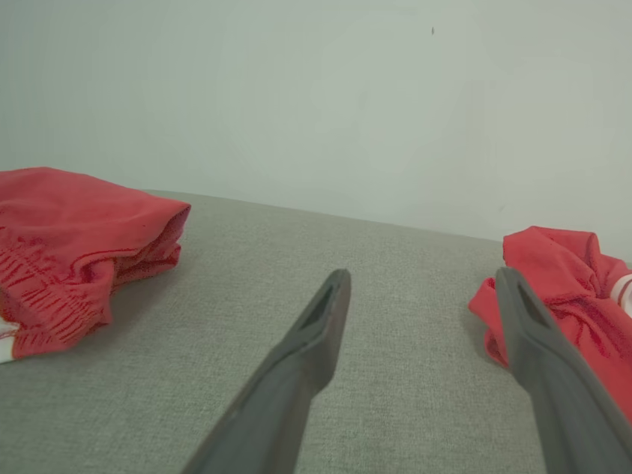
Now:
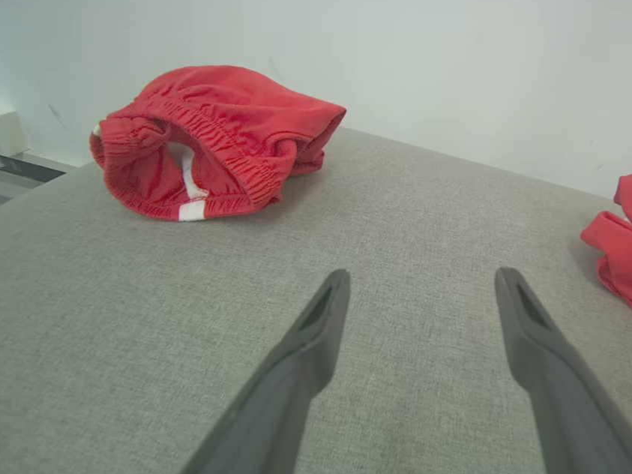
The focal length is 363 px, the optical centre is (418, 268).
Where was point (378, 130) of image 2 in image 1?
[271, 194]
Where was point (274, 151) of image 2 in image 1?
[85, 275]
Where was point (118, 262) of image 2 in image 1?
out of view
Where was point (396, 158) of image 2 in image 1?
[276, 235]
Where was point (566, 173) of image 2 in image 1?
[468, 219]
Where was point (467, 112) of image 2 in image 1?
[362, 170]
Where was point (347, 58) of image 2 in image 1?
[228, 125]
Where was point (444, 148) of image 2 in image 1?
[344, 206]
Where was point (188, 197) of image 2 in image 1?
out of view
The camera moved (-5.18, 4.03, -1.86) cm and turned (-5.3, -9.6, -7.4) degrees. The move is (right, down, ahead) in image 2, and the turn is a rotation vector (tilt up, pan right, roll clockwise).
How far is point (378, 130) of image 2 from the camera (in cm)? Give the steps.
Match in image 1: (271, 194)
Lens distortion: small
With the camera's turn undone = (271, 194) rotated by (5.3, 9.6, 7.4) degrees = (347, 149)
Parallax in x = 347 - 378 = -31 px
Pixels from centre = 347 - 418 = -71 px
Depth = (focal length * move right - pixels from centre * move ahead) / parallax = (363 * (-5.18) - (-71) * (-1.86)) / (-31) = (-1880.34 - 132.06) / (-31) = -2012.4 / (-31) = 64.9 cm
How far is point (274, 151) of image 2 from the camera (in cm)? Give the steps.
Match in image 1: (85, 275)
Lens distortion: too large to triangulate
Depth: about 23.5 cm
